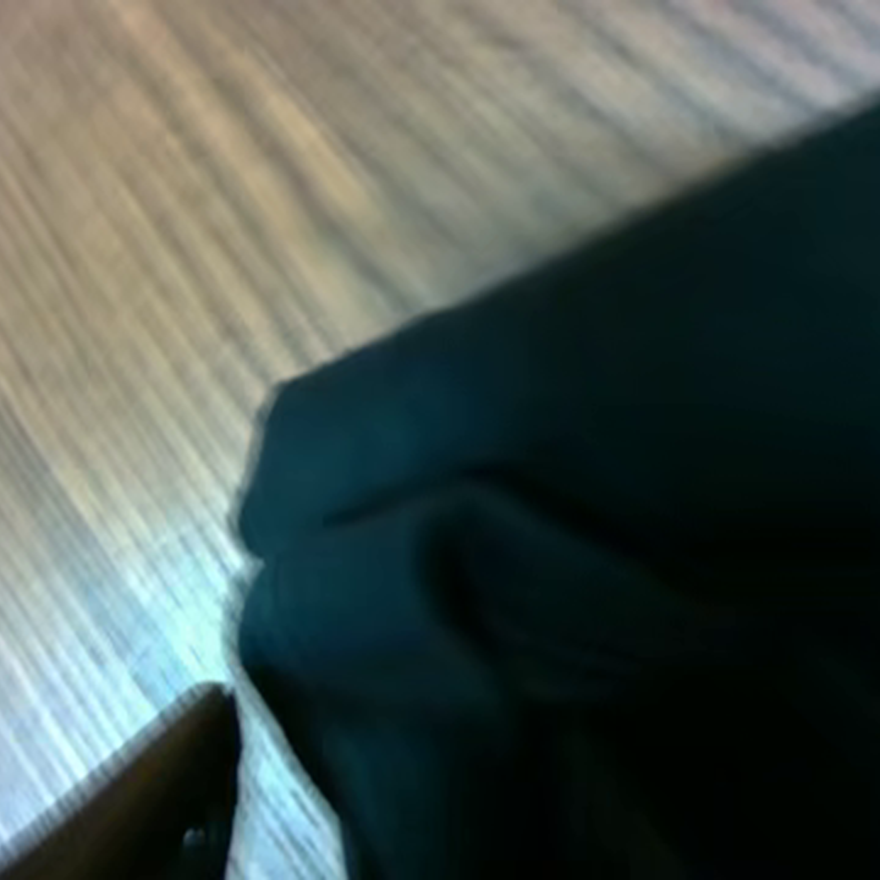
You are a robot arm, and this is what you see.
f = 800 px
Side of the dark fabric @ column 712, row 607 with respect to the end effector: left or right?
Right
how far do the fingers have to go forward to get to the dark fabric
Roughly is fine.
11 millimeters
